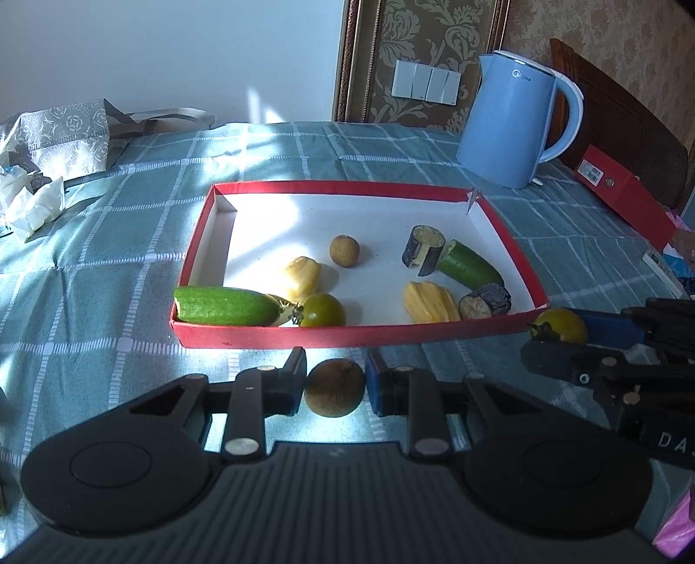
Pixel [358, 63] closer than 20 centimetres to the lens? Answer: nope
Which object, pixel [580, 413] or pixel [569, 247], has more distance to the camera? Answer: pixel [569, 247]
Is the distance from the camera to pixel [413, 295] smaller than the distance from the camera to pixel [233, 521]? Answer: nope
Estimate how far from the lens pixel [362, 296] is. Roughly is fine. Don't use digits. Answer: twenty-eight centimetres
